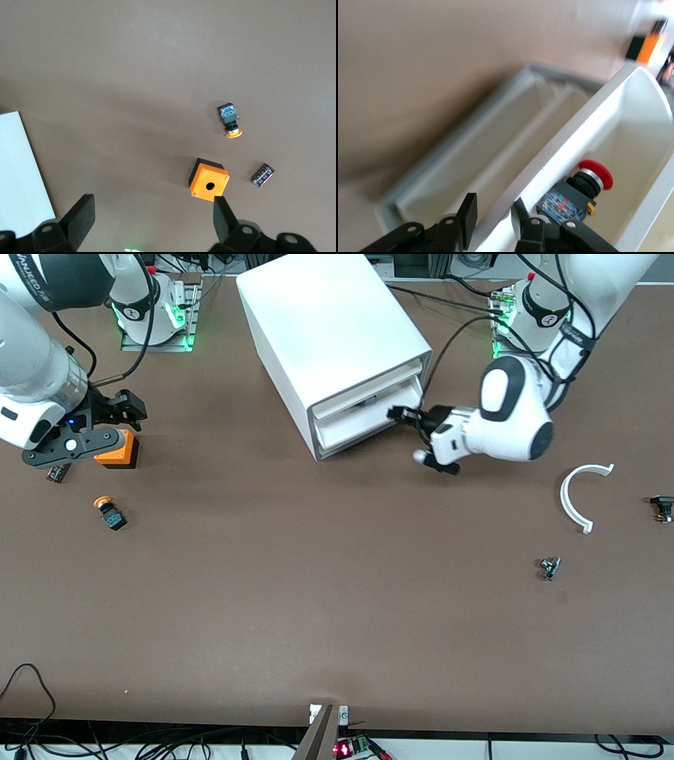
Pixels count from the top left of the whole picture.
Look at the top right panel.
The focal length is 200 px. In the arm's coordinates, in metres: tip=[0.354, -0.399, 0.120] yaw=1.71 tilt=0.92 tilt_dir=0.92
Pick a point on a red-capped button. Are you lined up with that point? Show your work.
Red-capped button: pixel (594, 175)
Going straight down, the gripper lands at: (423, 131)
Gap right in the image ≈ 0.096 m
Gap up in the image ≈ -0.012 m
Image right, in the arm's axes = (cos(yaw), sin(yaw)) = (cos(1.71), sin(1.71)) = (-0.139, 0.990)
Image up, in the arm's axes = (-sin(yaw), cos(yaw)) = (-0.990, -0.139)
Move = gap right × image right + gap up × image up = 0.096 × (-0.139, 0.990) + (-0.012) × (-0.990, -0.139) = (-0.001, 0.097) m
Goal = tip + move = (0.354, -0.399) + (-0.001, 0.097) = (0.353, -0.302) m
Distance to move = √((-0.001)² + 0.097²) = 0.097 m
Lined up (within 0.02 m)? 0.097 ≥ 0.02, so no
